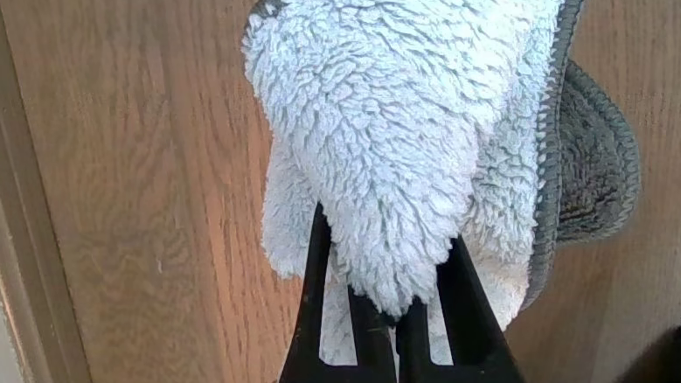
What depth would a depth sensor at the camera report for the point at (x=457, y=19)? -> 104 mm
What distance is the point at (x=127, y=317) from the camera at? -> 527 mm
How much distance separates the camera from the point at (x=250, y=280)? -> 516 mm
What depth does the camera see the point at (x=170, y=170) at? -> 474 mm
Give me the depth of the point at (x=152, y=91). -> 449 mm
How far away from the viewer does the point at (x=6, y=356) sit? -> 447 mm
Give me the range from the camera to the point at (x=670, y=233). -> 501 mm
